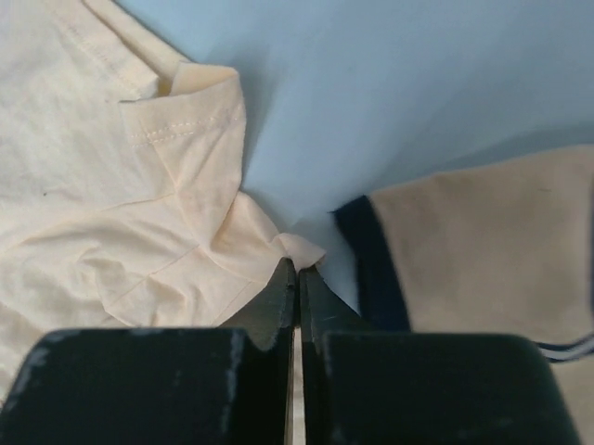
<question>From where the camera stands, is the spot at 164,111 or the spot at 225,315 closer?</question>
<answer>spot at 164,111</answer>
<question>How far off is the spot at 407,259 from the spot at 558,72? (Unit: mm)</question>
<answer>85</answer>
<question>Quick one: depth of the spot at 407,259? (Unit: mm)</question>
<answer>142</answer>
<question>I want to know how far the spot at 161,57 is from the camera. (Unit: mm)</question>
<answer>163</answer>
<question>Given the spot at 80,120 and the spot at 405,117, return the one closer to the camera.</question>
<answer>spot at 405,117</answer>
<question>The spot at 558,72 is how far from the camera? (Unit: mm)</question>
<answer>129</answer>
